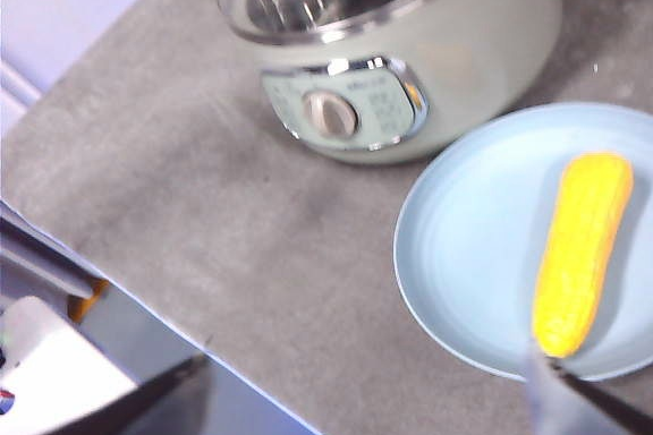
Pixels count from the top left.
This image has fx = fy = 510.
Q1. To aim at the steamer, where should the TCP go, across and up or down?
A1. right: 0.053 meters, up: 0.080 meters

Q2. What's the depth to the corn?
A2. 0.286 meters

Q3. how far are the fingertips from the plate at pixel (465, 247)?
A3. 0.234 meters

Q4. In the photo, does the corn appear to the left of the hand?
A4. no

Q5. Forward gap along the approach axis between gripper tips and the steamer?
A5. 0.236 meters

